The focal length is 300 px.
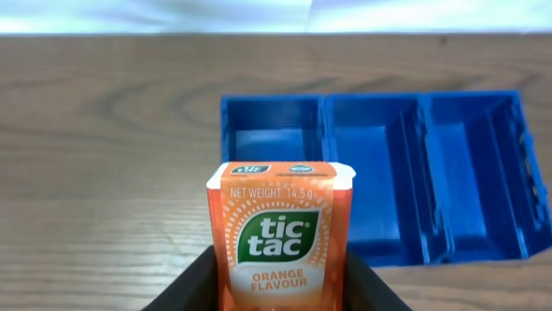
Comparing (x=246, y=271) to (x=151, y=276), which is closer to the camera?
(x=246, y=271)

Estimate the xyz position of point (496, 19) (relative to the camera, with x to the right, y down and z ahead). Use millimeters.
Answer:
(278, -172, 378)

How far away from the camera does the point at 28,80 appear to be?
14.05 inches

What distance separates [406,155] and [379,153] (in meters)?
0.04

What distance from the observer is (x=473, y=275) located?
1.099ft

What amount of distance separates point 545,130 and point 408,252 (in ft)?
0.83

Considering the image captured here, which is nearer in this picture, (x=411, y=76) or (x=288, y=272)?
(x=288, y=272)

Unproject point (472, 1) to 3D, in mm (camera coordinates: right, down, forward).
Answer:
(226, -177, 345)

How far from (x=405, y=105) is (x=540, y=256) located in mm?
241

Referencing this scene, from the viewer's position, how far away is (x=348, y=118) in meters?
0.33

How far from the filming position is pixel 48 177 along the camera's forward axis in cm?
33.2

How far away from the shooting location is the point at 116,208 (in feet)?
1.08

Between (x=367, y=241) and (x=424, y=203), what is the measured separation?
0.257 ft

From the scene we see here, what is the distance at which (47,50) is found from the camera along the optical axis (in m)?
0.37

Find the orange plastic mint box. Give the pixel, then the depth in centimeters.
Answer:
(281, 242), 7.2 centimeters

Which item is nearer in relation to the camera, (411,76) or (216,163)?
(216,163)

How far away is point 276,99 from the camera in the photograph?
0.28 metres

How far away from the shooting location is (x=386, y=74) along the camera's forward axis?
38.9 centimetres
